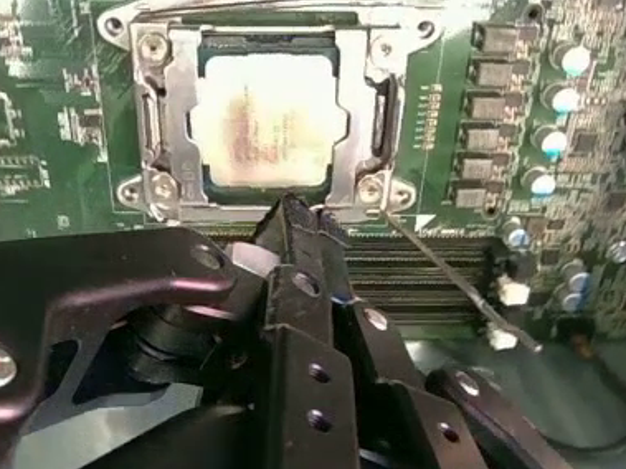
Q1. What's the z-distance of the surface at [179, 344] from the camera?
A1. Estimated at 0.106 metres.

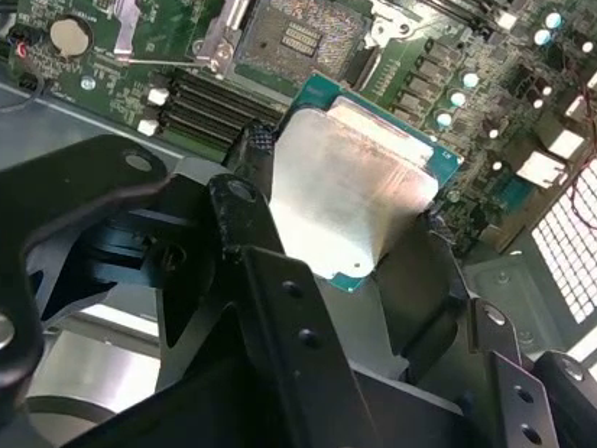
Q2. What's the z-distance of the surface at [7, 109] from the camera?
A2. Estimated at 0.296 metres.

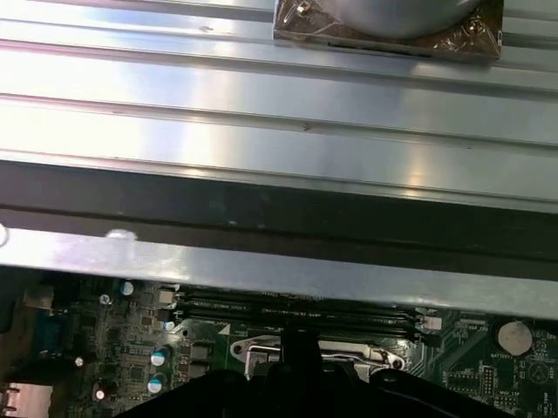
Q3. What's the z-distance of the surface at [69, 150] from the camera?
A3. Estimated at 0.235 metres.

